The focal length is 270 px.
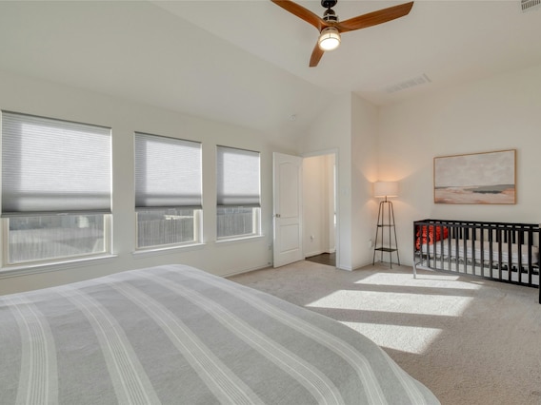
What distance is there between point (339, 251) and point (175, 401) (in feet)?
13.5

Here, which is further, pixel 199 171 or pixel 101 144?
pixel 199 171

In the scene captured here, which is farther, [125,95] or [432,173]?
[432,173]

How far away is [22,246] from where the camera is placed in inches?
106

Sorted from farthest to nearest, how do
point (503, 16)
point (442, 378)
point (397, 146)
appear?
point (397, 146) → point (503, 16) → point (442, 378)

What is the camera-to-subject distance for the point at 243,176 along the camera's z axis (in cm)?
439

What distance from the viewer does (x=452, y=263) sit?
11.6 ft

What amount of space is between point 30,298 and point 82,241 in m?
1.80

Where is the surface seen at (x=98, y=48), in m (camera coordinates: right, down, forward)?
(-1.66, -1.49, 2.67)

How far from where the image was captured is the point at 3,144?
256 cm

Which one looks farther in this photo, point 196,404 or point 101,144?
point 101,144

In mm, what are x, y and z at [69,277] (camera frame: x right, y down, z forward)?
(-2077, 773, 2853)

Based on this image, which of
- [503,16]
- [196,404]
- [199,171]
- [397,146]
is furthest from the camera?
[397,146]

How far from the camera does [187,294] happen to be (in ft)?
4.68

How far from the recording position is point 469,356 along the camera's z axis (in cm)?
192

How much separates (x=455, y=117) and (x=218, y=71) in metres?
3.64

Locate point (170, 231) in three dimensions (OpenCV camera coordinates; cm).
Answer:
(-135, 39, 370)

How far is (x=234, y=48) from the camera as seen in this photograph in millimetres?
3168

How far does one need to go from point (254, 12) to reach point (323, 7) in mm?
642

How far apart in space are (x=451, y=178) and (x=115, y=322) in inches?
184

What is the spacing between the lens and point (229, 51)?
10.4 ft

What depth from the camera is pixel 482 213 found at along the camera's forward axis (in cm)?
388

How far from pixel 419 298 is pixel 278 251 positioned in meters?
2.28
